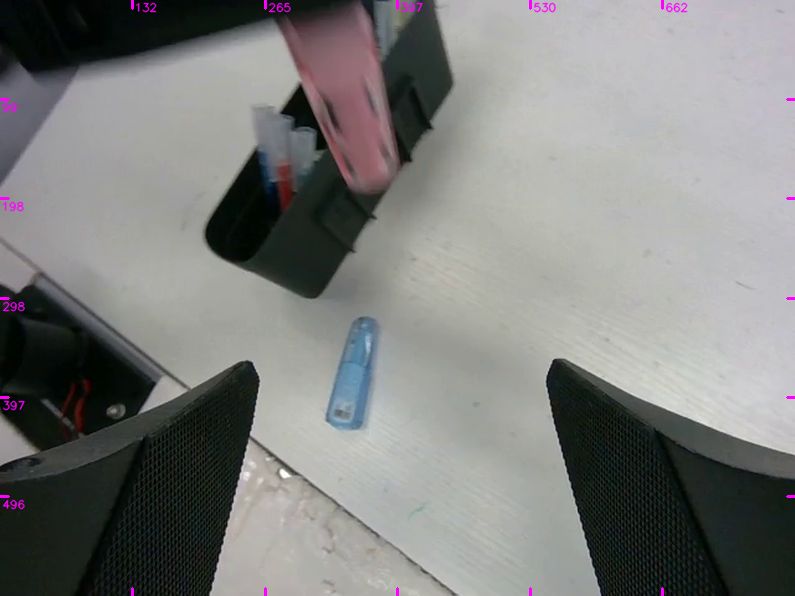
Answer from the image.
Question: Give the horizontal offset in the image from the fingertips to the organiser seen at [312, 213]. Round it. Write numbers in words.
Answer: six centimetres to the left

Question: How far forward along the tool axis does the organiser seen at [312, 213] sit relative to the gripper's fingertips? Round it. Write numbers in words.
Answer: eighteen centimetres

